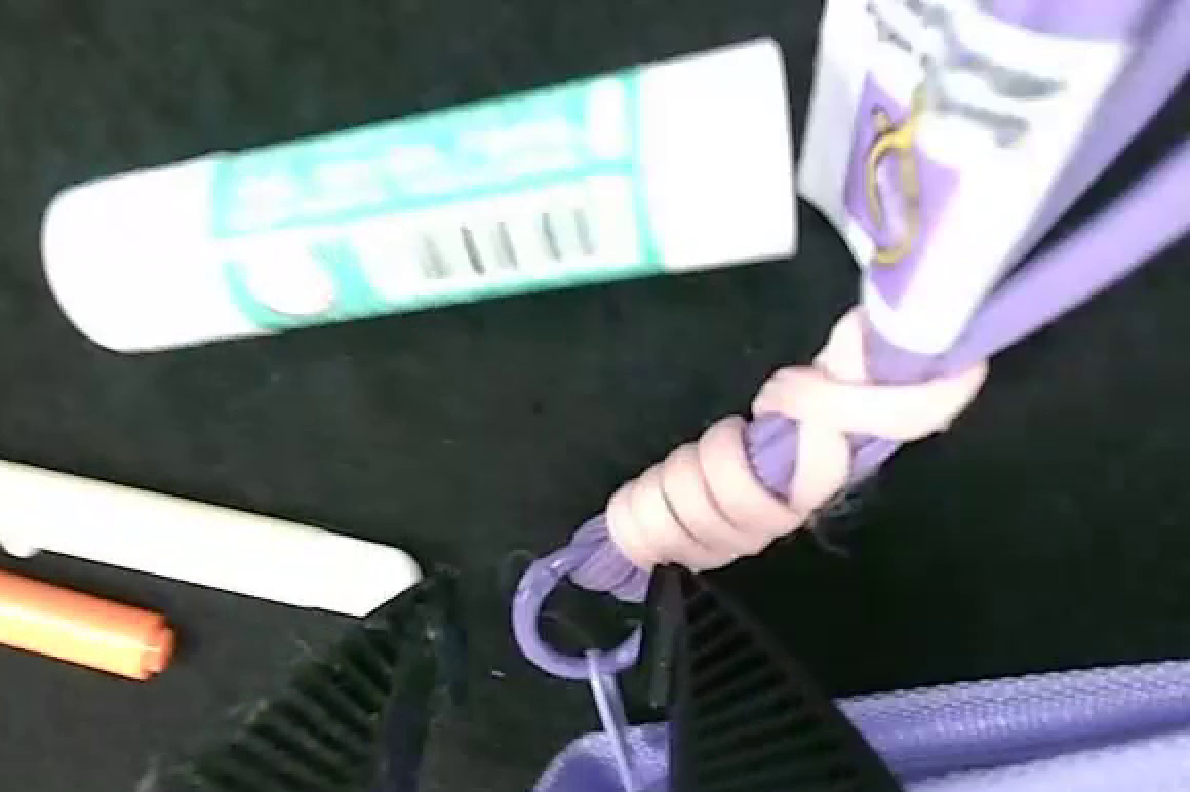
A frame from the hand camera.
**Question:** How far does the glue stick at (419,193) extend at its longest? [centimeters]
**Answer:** 8.5 centimeters

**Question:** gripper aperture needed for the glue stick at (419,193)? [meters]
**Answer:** 0.020 meters

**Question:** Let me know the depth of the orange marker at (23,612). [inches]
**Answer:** 6.2 inches

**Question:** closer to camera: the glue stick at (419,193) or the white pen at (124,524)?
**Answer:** the glue stick

